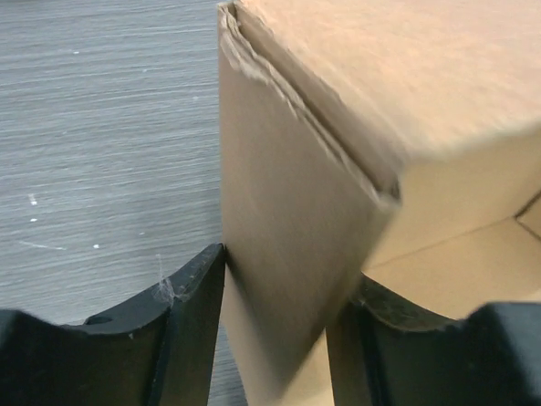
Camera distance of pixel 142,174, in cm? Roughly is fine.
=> 30 cm.
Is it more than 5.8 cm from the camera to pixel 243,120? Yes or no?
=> yes
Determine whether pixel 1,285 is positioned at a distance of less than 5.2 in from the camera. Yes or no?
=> no
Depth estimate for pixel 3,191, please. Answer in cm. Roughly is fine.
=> Estimated at 29 cm.
